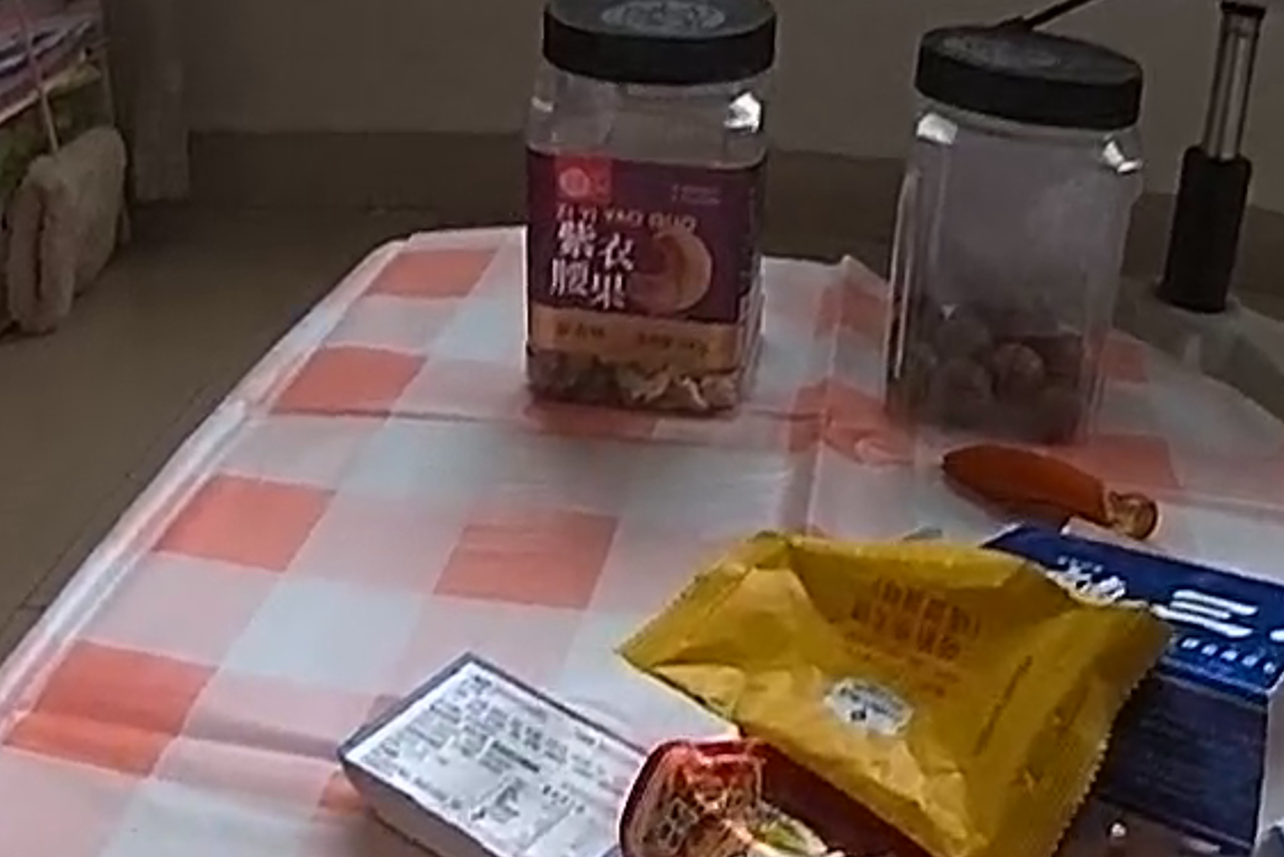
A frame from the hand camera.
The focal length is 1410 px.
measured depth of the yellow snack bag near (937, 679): 343 millimetres
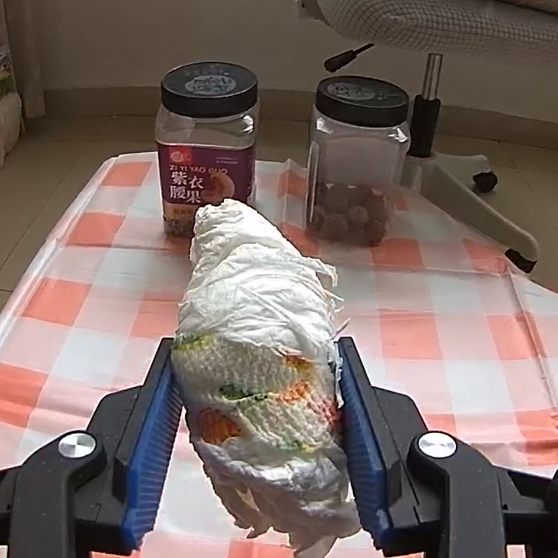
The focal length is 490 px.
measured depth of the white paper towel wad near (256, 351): 98 millimetres
